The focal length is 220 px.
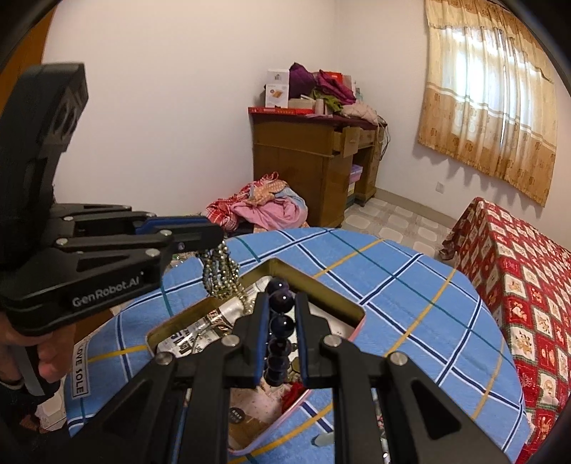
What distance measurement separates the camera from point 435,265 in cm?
33.1

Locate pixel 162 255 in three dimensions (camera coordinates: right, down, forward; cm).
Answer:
(-5.7, 0.6, 9.6)

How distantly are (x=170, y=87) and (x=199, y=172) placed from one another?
0.526 meters

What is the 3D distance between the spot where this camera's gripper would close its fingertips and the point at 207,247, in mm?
62

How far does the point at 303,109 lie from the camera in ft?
3.467

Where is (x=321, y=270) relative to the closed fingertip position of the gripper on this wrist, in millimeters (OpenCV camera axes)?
(64, 5, 203)

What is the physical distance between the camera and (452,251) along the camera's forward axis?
108.5 cm

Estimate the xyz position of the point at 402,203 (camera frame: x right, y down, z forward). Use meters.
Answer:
(1.249, -0.400, 1.939)

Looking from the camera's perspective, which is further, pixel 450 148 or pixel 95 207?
pixel 450 148

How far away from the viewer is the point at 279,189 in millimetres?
1247

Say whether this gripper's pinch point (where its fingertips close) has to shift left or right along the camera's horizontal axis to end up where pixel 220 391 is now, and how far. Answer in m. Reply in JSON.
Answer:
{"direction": "left", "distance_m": 0.019}

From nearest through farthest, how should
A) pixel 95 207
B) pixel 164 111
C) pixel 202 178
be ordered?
pixel 95 207, pixel 164 111, pixel 202 178

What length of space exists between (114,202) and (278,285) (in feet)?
3.487

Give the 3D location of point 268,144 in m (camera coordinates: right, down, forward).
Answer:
(-0.067, -0.623, 1.279)

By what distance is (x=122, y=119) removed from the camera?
665 millimetres

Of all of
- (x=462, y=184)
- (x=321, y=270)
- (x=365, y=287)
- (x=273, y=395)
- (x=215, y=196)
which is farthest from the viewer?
(x=462, y=184)

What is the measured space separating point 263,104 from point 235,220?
81.6cm

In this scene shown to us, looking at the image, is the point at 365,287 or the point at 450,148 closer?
the point at 365,287

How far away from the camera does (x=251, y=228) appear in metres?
1.202

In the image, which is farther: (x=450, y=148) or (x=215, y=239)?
(x=450, y=148)

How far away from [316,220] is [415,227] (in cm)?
101.7

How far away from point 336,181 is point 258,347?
4.206 feet

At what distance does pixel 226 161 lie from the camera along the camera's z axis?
1252 mm

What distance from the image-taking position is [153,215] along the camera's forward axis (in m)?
0.133

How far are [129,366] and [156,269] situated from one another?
18.9cm

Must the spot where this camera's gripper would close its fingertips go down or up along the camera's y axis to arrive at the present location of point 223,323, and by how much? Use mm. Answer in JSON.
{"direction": "down", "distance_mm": 60}

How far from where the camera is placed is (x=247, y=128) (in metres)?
1.256
